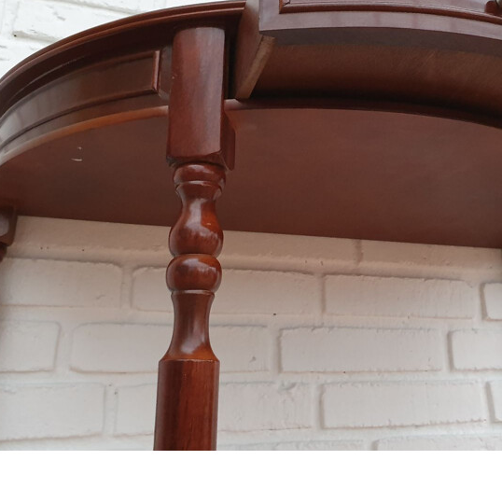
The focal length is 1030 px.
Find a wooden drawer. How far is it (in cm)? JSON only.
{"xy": [436, 41], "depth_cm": 89.5}
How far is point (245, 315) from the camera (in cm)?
129.1
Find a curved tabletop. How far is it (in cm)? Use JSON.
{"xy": [328, 103], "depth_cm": 94.6}
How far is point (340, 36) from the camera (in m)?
0.88
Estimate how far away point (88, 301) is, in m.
1.23
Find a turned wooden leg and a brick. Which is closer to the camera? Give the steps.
Turned wooden leg: pixel (195, 241), depth ~ 87.9 cm
Brick: pixel (155, 344), depth ~ 123.4 cm
Comparison: 87.9 < 123.4
Closer to the camera: turned wooden leg
